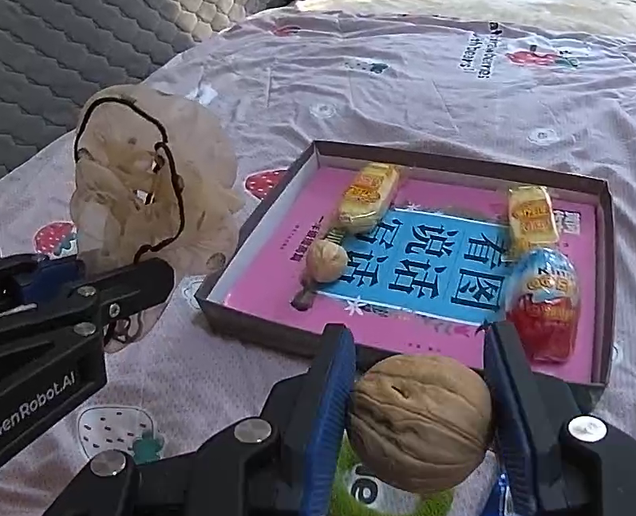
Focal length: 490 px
line length the walnut at x=420, y=419 to the surface at x=136, y=193	0.15 meters
d(the surface at x=527, y=268, the surface at x=215, y=145)	0.22 meters
the surface at x=517, y=91 → the surface at x=334, y=191 length	0.29 meters
camera range to the walnut at x=420, y=419	0.09 meters
Euclidean distance the surface at x=397, y=256 to the surface at x=373, y=398	0.32 meters
